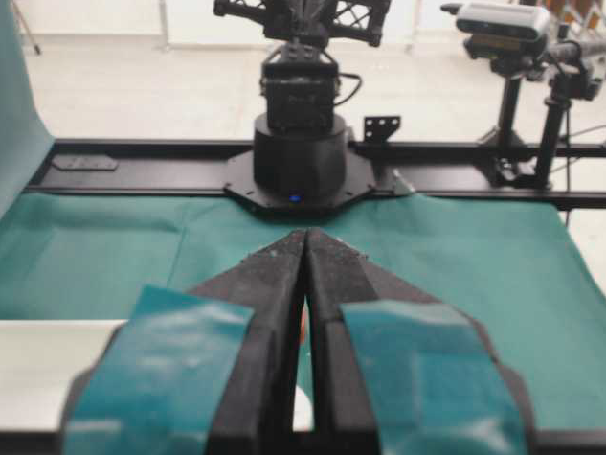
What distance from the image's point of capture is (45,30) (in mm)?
4191

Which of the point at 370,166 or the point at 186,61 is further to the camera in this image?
the point at 186,61

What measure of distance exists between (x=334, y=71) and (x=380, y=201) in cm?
18.0

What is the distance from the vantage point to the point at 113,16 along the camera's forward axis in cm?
414.4

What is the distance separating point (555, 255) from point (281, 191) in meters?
0.340

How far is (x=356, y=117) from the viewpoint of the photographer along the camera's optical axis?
306.5 cm

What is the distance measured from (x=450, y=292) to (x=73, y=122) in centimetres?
313.4

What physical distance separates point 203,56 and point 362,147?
3374 millimetres

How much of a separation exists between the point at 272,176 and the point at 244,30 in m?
3.602

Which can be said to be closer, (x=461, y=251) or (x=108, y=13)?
(x=461, y=251)

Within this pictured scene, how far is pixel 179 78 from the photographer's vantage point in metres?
3.648

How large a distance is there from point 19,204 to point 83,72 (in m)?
3.226

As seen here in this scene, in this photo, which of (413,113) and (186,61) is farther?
(186,61)

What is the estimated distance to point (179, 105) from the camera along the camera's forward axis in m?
3.224

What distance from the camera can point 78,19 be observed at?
163.57 inches

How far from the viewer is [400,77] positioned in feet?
12.025

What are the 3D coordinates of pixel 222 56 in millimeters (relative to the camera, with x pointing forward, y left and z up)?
(4083, 541, 1147)

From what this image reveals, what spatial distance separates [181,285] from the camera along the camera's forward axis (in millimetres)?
645

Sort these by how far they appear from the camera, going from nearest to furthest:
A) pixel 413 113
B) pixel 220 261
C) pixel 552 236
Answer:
pixel 220 261
pixel 552 236
pixel 413 113

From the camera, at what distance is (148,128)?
2921 mm

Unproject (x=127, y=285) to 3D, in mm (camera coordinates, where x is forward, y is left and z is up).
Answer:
(124, 36, -12)

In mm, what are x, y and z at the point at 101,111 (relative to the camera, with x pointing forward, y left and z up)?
(3133, 1046, 600)

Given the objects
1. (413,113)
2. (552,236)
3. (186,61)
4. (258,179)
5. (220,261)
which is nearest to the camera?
(220,261)
